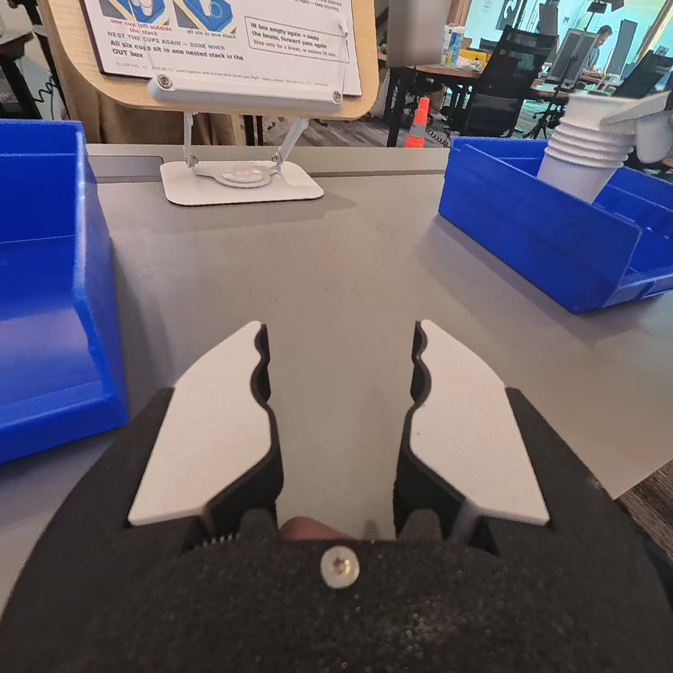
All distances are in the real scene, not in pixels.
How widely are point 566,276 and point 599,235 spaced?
0.169 feet

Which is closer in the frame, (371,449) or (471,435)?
(471,435)

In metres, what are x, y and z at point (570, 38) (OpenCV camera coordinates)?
(1.833, -2.317, 2.526)

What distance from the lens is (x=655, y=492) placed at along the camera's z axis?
973 mm

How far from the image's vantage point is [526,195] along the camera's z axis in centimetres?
35.9

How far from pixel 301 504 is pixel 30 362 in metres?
0.215

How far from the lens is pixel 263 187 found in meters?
0.503

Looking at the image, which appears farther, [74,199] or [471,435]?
[74,199]

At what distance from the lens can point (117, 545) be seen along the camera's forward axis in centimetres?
5.5

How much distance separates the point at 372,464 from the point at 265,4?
0.480 m

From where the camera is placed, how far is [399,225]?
18.38 inches

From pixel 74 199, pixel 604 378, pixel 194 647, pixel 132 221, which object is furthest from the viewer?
pixel 132 221

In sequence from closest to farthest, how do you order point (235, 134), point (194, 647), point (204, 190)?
point (194, 647) → point (204, 190) → point (235, 134)

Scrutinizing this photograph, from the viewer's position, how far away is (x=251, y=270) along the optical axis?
13.47 inches

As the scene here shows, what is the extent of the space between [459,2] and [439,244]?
6.178 m

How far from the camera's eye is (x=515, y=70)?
7.751 ft

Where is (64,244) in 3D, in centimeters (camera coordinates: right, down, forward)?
(-27.7, -9.1, 33.5)

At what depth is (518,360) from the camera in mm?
283

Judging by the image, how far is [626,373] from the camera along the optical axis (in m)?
0.285

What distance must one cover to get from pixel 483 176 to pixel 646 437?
0.333 m

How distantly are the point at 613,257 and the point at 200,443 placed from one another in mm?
379

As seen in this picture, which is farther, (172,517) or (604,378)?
(604,378)

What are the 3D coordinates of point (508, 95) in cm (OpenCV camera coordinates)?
(133.2, -185.4, 249.9)
